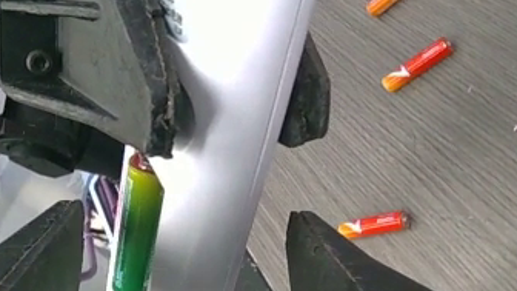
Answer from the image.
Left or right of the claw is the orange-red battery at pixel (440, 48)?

Right.

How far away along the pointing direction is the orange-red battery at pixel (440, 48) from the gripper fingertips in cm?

Around 17.1 centimeters.

